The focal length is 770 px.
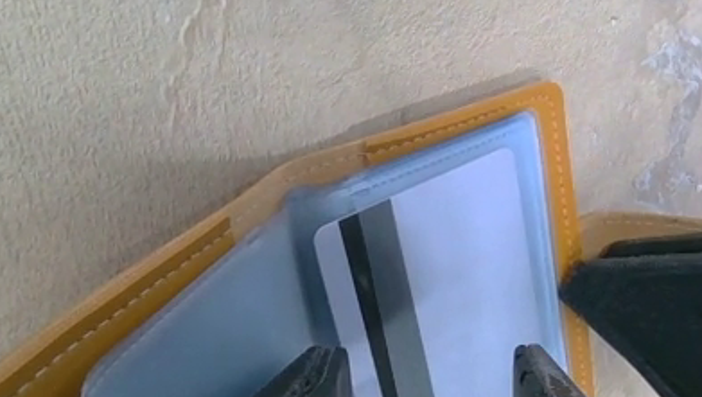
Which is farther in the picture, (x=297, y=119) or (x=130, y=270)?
(x=297, y=119)

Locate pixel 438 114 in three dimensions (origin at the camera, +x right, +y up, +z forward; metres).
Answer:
(0.021, 0.019, 0.177)

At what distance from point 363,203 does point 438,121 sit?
0.03 metres

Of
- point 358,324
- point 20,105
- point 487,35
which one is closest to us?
point 20,105

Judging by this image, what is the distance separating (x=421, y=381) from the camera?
0.17 m

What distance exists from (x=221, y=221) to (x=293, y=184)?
17mm

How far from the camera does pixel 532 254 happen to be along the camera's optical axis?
18.4 centimetres

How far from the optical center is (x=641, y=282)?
17.9 centimetres

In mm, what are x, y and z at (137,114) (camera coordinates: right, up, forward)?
(-36, 15, 143)

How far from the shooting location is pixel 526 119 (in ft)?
0.59

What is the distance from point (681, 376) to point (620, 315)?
2.1 cm

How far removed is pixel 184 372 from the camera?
0.13 m

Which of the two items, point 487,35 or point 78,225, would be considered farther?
point 487,35

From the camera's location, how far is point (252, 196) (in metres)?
0.15

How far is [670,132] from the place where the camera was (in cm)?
22.7

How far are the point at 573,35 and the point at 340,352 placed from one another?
0.11m

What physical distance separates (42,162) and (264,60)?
4.4 cm

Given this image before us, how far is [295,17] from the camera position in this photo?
15.6 centimetres

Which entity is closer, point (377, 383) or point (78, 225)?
point (78, 225)

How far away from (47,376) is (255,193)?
51 millimetres

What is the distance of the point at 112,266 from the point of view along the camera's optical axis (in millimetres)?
145

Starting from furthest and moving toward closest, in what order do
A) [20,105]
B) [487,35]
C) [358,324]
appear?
[487,35] > [358,324] > [20,105]

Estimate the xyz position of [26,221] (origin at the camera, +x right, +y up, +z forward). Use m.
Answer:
(-0.053, -0.004, 0.136)
